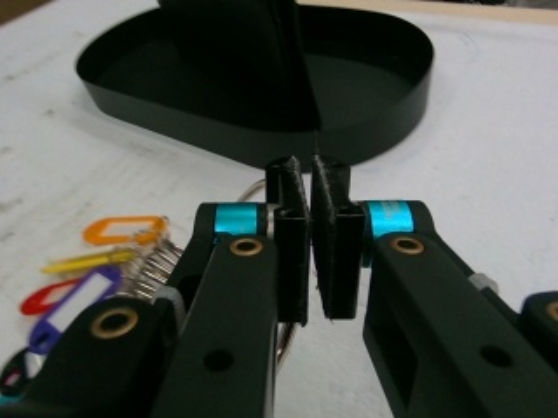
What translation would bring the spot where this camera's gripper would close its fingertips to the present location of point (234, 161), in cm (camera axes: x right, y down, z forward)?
(-3.5, -3.7, 12.6)

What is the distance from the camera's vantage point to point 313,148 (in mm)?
206

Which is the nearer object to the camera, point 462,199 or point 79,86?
point 462,199

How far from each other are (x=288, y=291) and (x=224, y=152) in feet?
0.54

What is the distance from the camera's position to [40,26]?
0.49m

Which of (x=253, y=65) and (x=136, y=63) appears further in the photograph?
(x=136, y=63)

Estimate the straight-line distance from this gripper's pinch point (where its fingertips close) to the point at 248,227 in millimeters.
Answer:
26

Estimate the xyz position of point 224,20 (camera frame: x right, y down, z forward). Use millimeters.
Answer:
(-33, -115, 229)

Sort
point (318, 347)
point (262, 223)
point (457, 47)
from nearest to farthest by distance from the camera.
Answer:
1. point (262, 223)
2. point (318, 347)
3. point (457, 47)

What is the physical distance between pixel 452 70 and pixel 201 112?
18.3 centimetres

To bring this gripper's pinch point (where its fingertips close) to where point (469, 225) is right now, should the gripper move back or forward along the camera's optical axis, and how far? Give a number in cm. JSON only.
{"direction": "forward", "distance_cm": 6.7}

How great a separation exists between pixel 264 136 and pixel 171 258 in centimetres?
8.1

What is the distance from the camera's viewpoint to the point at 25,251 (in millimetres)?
215

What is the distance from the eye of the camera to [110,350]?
5.1 cm

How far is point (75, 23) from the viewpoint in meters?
0.48

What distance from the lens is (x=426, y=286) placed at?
0.06 meters

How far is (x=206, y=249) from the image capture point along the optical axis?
0.09 meters

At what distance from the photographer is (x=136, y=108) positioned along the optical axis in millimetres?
265

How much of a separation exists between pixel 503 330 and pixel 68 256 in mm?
212

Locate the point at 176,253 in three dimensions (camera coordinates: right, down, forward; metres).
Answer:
(-0.051, 0.022, 0.188)

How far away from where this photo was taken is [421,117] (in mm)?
232

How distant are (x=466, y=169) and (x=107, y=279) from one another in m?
0.19

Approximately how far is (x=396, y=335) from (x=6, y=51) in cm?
56.1

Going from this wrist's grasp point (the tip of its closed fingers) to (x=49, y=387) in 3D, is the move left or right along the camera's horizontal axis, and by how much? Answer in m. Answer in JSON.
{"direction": "left", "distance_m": 0.035}

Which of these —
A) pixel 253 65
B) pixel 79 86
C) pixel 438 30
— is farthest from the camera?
pixel 79 86

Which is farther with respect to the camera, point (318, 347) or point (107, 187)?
point (107, 187)

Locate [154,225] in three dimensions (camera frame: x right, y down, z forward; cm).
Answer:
(-6.7, 0.9, 20.4)
